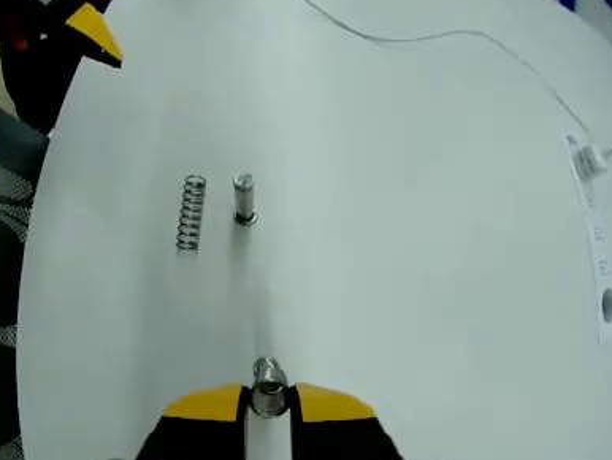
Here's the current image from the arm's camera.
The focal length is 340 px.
Which of pixel (482, 314) and pixel (262, 15) is the camera farther from? Use a full sentence.
Of the two, pixel (482, 314) and pixel (262, 15), the farther is pixel (262, 15).
The loose spring at (189, 214) — depth? Use a full sentence.
The image puts the loose spring at (189, 214) at a depth of 22.4 cm.
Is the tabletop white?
Yes, it's white.
From the loose spring at (189, 214), how far is pixel (482, 314)? Use a full sentence.
Taking depth into account, the loose spring at (189, 214) and pixel (482, 314) are 24.0 cm apart.
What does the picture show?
A gripper with yellow-and-black fingers holds a small metal part over a white table, where a coil spring and a metal pin-like piece sit, with a thin cord and a white strip off to the right.
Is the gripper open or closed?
It is closed around a small shiny metal part.
Depth-wise, pixel (81, 67) or pixel (121, 222): which comes first? Use a full sentence.
Between pixel (81, 67) and pixel (121, 222), the one closer to the camera is pixel (121, 222).
